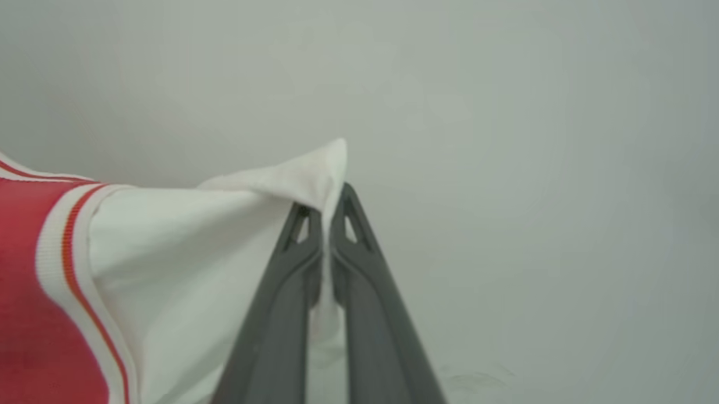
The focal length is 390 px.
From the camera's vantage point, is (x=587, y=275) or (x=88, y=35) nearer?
(x=88, y=35)

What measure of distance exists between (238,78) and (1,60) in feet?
0.865

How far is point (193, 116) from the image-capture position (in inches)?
15.10

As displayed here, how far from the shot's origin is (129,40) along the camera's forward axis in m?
0.343

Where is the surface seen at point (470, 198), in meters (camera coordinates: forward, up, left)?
(0.435, 0.005, -0.122)

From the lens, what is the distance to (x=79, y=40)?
1.123ft

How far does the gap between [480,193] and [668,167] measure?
18.3cm

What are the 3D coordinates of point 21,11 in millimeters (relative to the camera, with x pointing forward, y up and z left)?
(326, 192, 341)

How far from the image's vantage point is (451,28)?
364mm

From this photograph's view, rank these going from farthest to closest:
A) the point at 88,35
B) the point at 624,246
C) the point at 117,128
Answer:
the point at 624,246
the point at 117,128
the point at 88,35

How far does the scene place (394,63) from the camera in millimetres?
377

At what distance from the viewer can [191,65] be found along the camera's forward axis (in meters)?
0.359

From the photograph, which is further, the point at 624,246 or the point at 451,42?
the point at 624,246

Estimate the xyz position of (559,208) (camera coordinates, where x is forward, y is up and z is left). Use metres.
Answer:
(0.433, -0.006, -0.216)

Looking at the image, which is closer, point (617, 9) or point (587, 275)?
point (617, 9)

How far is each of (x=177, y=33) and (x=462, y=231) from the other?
372 mm

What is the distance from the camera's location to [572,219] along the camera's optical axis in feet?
1.433

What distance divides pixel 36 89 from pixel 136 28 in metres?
0.145

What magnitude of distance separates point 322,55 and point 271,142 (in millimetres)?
106

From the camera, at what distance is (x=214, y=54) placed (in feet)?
1.168

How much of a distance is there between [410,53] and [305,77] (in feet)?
0.354

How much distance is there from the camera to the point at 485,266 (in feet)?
1.548

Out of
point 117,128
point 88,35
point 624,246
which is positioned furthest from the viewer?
point 624,246
